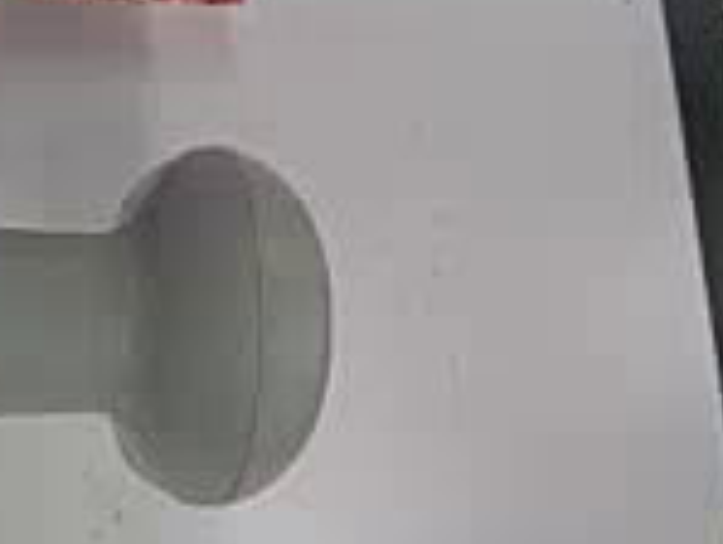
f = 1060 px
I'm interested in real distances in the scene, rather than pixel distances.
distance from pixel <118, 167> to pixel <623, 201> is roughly 28.8 centimetres
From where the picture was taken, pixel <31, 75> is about 30.4 centimetres away.
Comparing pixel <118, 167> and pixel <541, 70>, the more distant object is pixel <541, 70>.
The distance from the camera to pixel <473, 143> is 44.9 centimetres.
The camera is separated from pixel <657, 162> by 55.3 centimetres.
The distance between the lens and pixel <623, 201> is 52.8 centimetres.
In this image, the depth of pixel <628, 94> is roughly 53.7 centimetres.
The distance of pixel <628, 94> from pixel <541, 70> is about 7.2 centimetres.
